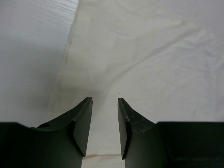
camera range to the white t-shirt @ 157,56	23.0 centimetres
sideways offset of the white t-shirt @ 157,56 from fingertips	8.6 centimetres to the right
